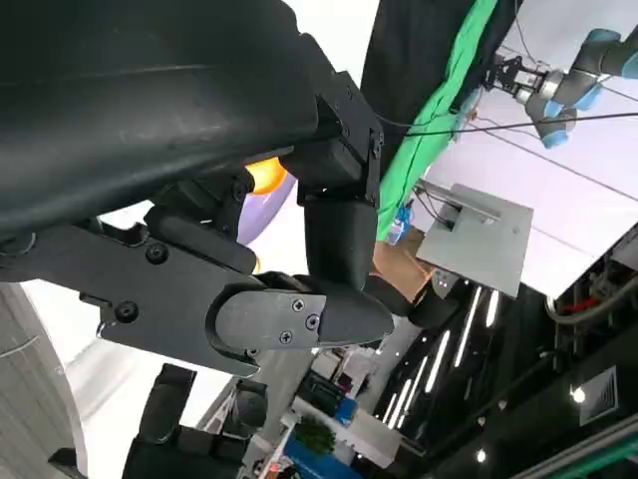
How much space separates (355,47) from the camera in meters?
0.520

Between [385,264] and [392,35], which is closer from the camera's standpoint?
[392,35]

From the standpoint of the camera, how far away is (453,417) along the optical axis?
14.643 feet

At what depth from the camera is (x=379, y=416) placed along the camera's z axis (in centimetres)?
536.5

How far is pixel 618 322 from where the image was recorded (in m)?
3.015

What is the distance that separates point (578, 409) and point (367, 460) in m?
3.365

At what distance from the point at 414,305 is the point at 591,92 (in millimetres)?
1300

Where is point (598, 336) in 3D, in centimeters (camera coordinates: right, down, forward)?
(217.9, 76.3, 308.2)

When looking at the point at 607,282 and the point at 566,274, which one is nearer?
the point at 566,274

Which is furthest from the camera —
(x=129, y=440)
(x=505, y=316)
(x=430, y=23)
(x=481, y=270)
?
(x=505, y=316)

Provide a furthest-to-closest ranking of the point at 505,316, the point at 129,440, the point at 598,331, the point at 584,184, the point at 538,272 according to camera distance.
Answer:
the point at 505,316, the point at 598,331, the point at 538,272, the point at 584,184, the point at 129,440

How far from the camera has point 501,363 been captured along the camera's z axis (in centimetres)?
375.0

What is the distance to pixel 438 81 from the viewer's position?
759mm

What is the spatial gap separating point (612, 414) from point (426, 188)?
183.1 cm

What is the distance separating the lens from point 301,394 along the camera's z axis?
5509mm

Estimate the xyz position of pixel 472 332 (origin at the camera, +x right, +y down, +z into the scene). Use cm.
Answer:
(181.0, 112.7, 479.5)

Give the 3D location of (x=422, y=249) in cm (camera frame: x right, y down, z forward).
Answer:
(33.8, 3.1, 135.7)

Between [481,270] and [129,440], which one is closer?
[129,440]

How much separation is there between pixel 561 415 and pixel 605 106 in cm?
201.8

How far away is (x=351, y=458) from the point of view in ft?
16.796

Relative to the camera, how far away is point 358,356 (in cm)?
559.7

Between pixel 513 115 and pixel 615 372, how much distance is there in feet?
5.470

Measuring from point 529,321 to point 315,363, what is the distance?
2992 mm
